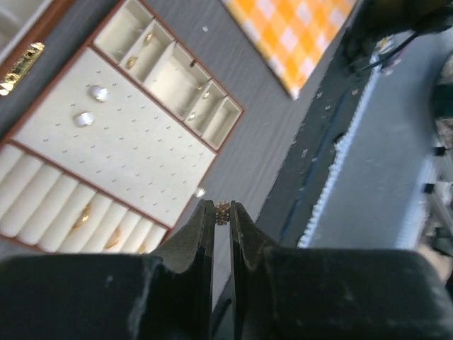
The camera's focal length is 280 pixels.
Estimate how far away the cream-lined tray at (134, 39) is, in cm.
25.6
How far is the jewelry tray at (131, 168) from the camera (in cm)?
23.6
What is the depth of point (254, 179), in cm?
36.3
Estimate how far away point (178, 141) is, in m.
0.265
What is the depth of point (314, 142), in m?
0.430
